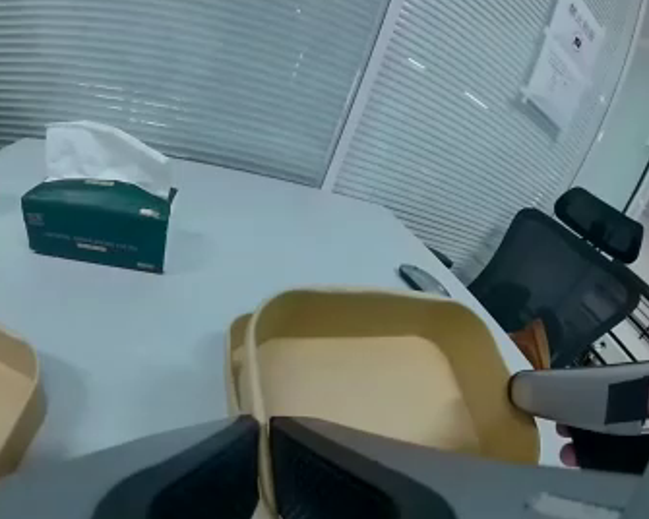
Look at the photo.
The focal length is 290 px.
Would you say the held container at (380, 390) is behind the spot at pixel (332, 496), depth-wise, from the camera's view? Answer: yes
Would you say the spot at pixel (481, 225) is behind the spot at pixel (72, 72), depth-wise, from the camera's view? Answer: yes
Would you say the spot at pixel (328, 250) is behind the spot at pixel (417, 326), depth-wise, from the camera's view? Answer: yes
